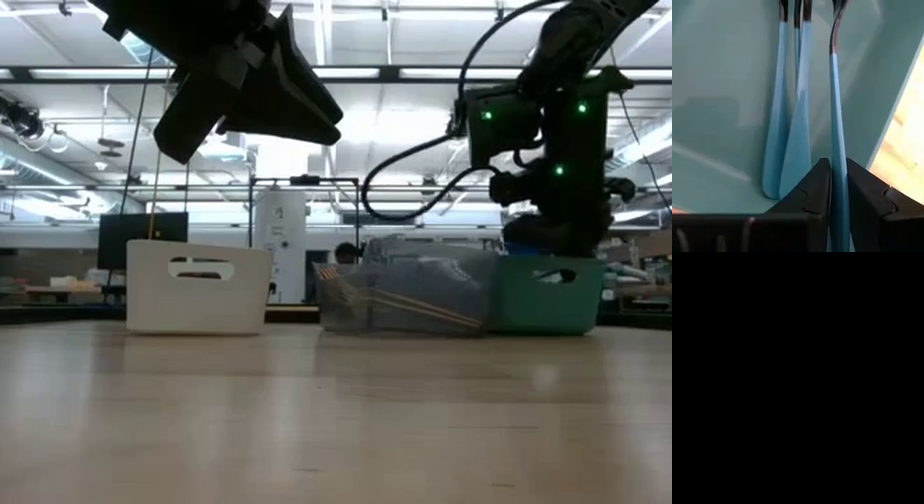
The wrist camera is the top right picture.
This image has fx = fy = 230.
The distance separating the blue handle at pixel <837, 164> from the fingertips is 0.02 m.
